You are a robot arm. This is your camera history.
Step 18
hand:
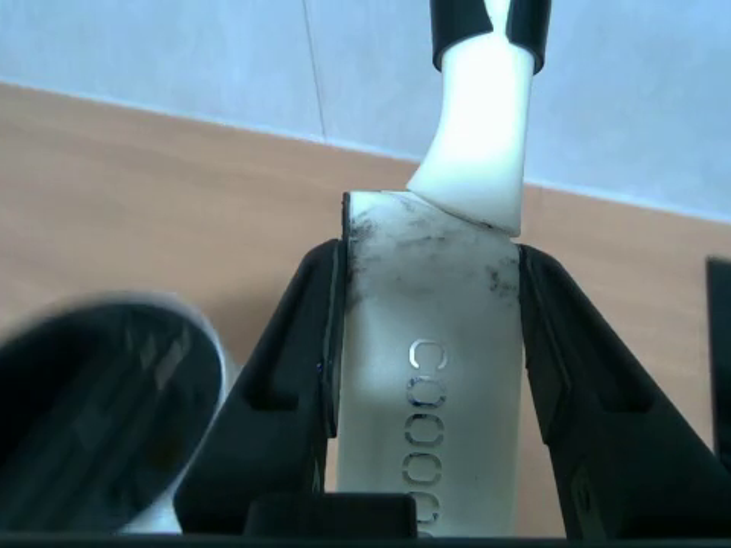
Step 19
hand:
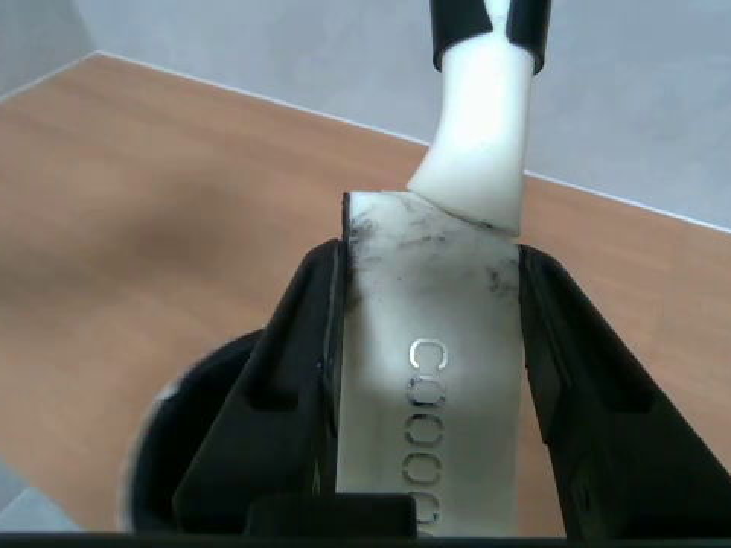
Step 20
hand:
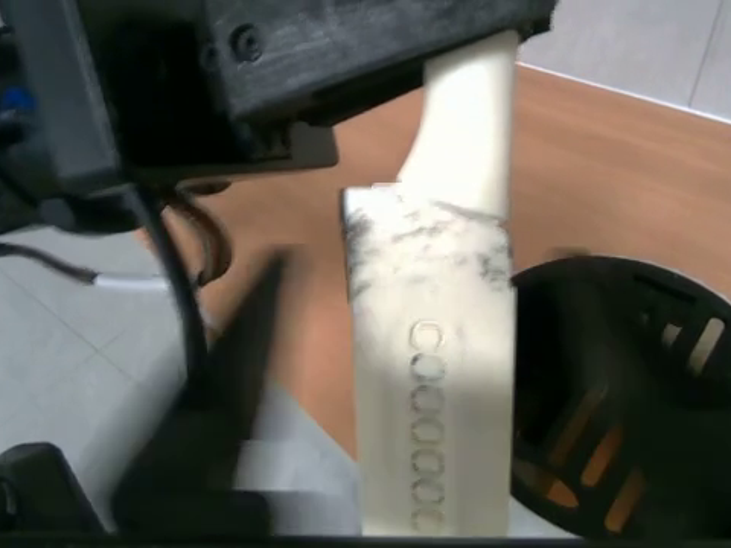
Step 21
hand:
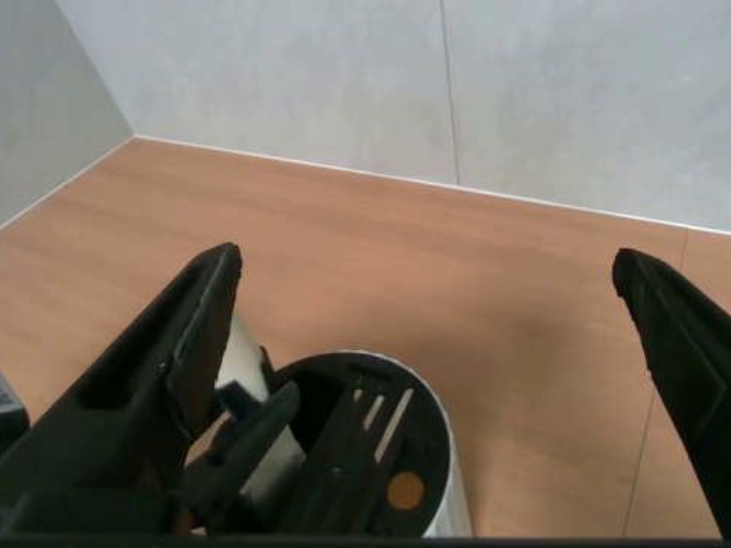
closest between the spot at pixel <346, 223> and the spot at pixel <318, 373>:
the spot at pixel <318, 373>
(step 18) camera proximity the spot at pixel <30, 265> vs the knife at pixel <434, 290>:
the knife at pixel <434, 290>
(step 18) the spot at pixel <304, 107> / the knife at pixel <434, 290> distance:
63.7 cm
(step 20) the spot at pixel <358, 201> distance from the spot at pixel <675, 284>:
19.7 cm
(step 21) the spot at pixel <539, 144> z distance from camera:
63.4 cm
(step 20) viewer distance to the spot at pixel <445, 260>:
11.4 cm
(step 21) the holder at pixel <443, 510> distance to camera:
25.4 cm
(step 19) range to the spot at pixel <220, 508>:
6.6 cm
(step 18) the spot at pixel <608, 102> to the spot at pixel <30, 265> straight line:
69.6 cm
